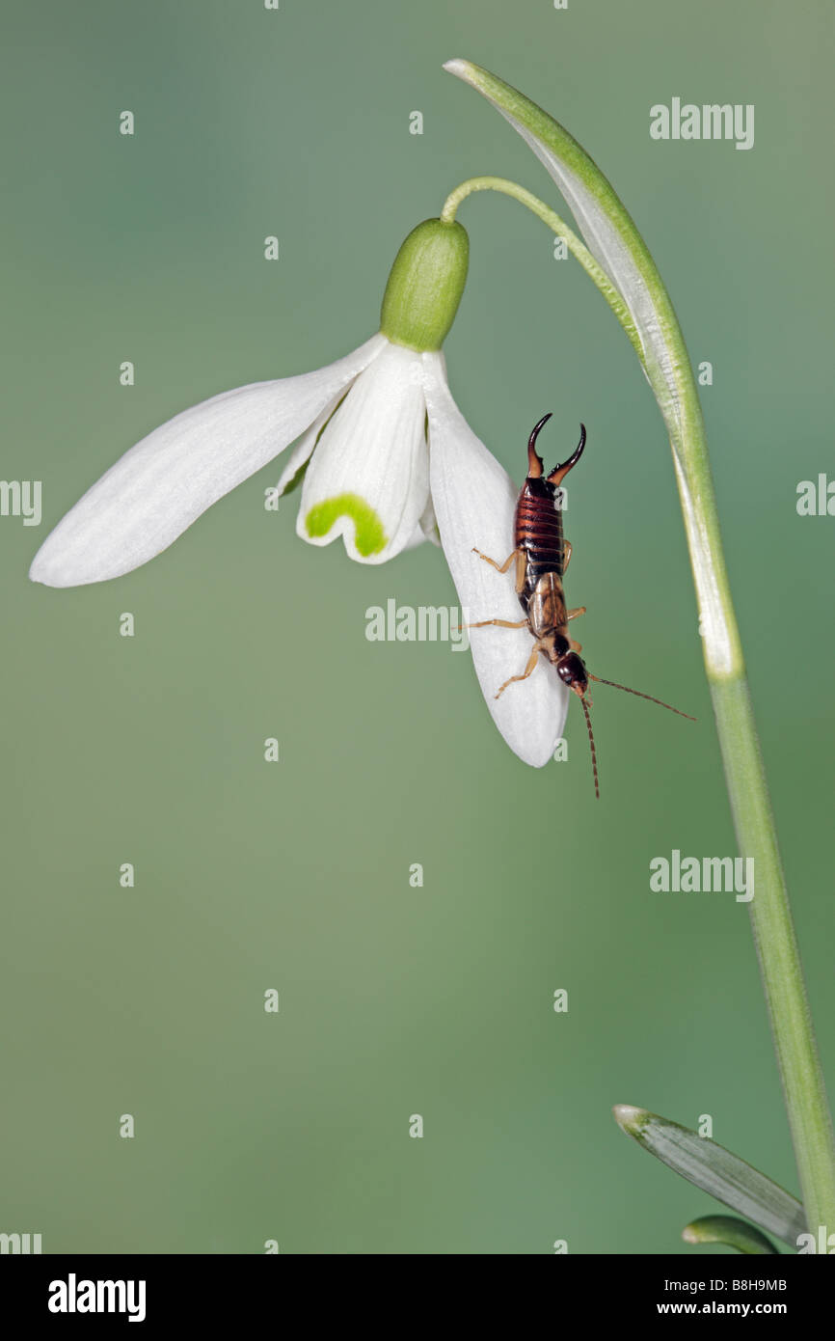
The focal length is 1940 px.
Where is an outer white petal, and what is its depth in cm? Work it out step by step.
Position in the image: (478, 584)
Opposite edges: (430, 354), (539, 764)
Apparent size = √((539 - 430)² + (764 - 354)²) = 424 px
Actual size ≈ 2.3 cm
Depth = focal length · actual size / apparent size = 1940 · 2.3 / 424 = 10.5 cm
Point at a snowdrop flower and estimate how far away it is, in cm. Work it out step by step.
Position in the image: (347, 480)
Opposite edges: (130, 448), (512, 512)
Apparent size = √((512 - 130)² + (512 - 448)²) = 387 px
Actual size ≈ 2.1 cm
Depth = focal length · actual size / apparent size = 1940 · 2.1 / 387 = 10.5 cm
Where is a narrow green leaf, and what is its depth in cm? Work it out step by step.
Position in the image: (715, 1171)
Opposite edges: (615, 1107), (804, 1230)
Apparent size = √((804 - 615)² + (1230 - 1107)²) = 225 px
Actual size ≈ 1.2 cm
Depth = focal length · actual size / apparent size = 1940 · 1.2 / 225 = 10.3 cm
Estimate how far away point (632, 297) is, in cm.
9.9
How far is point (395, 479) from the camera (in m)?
0.11
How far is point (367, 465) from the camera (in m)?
0.11
